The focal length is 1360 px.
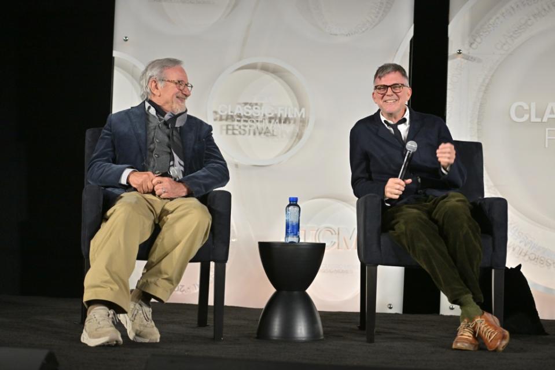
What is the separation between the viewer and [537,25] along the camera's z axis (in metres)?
8.76

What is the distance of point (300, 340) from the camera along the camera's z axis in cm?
566

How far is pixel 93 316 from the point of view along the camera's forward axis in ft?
15.8

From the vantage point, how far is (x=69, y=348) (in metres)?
4.82

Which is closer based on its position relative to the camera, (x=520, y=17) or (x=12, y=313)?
(x=12, y=313)

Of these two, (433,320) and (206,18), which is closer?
(433,320)

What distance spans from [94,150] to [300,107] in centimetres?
265

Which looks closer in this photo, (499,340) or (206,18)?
(499,340)

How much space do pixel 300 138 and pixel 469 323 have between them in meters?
3.89

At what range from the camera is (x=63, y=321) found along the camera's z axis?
21.3ft

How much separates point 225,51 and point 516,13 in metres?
1.92

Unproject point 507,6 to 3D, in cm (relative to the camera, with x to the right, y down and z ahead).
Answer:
(149, -116, 884)

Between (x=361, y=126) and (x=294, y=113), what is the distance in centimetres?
223

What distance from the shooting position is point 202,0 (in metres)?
9.08

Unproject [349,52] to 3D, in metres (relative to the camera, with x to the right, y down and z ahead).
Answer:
(0.47, -0.87, 8.92)

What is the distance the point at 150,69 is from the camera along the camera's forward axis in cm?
646

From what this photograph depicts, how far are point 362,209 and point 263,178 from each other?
3.04 metres

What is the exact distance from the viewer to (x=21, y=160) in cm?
922

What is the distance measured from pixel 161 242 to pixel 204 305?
1.08m

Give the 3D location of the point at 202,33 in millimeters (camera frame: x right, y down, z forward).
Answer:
(-496, -1003, 9055)

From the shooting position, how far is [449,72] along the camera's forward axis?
28.8 feet

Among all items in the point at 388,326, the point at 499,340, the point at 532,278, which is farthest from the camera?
the point at 532,278

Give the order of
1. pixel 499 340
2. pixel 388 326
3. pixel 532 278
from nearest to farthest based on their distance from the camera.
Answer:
pixel 499 340
pixel 388 326
pixel 532 278
